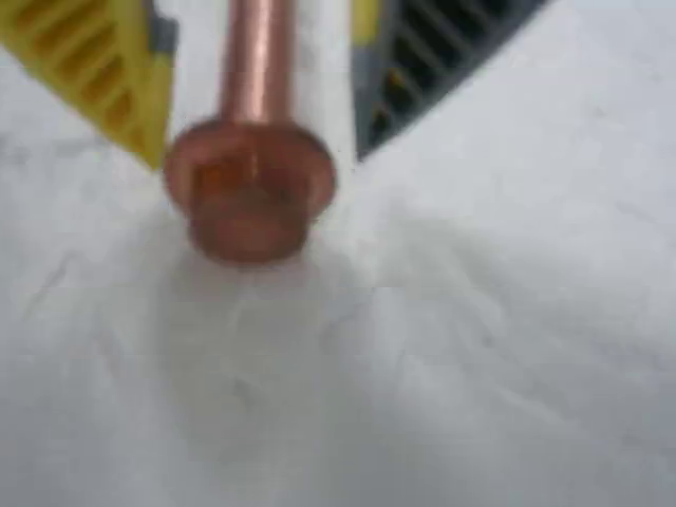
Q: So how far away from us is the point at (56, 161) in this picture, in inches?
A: 5 inches
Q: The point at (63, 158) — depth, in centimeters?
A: 13 centimeters
